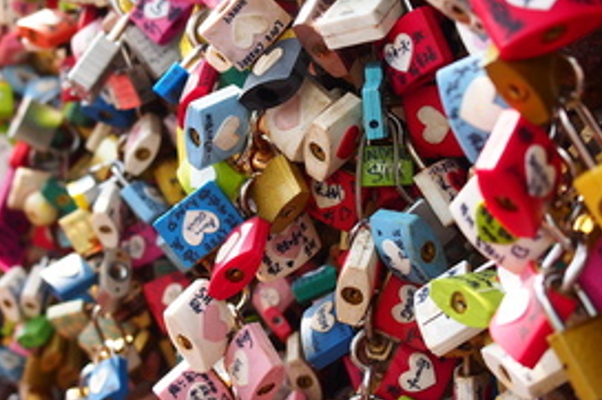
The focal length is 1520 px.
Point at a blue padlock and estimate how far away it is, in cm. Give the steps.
Pixel: (470, 102)
Endpoints: (463, 58), (479, 155)
Apparent span = sqrt((479 - 463)**2 + (155 - 58)**2) = 98 px
Physical span ~ 3.9 cm
Distance = focal length * physical span / apparent span = 1520 * 3.9 / 98 = 60.5 cm
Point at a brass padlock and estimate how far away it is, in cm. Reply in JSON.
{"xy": [592, 352], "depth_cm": 56.7}
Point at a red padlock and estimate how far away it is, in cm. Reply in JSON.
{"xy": [536, 5], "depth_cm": 54.5}
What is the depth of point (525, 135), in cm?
56.3
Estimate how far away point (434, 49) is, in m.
0.65
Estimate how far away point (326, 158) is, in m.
0.68
